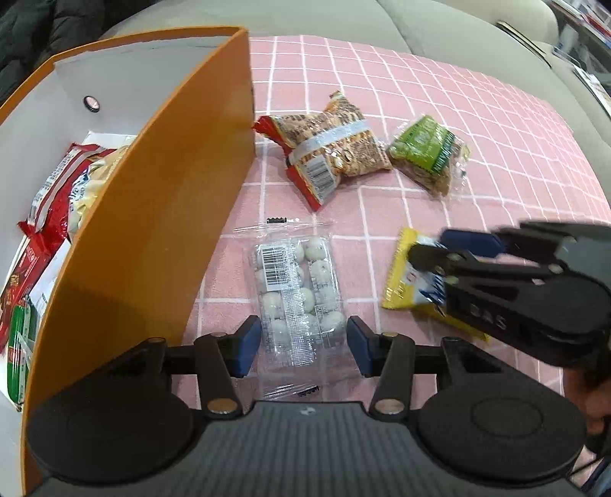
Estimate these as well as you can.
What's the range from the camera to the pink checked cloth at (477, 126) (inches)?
From where the picture was taken, the pink checked cloth at (477, 126) is about 11.1 inches away.

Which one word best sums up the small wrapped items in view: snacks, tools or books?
Snacks

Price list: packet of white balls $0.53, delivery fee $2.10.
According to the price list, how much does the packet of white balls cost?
$0.53

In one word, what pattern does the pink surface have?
Checked

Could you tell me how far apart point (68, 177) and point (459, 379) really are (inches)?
The distance of point (68, 177) from point (459, 379) is about 11.5 inches.

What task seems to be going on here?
Grippers seem to be moving small packets between a cloth and a box.

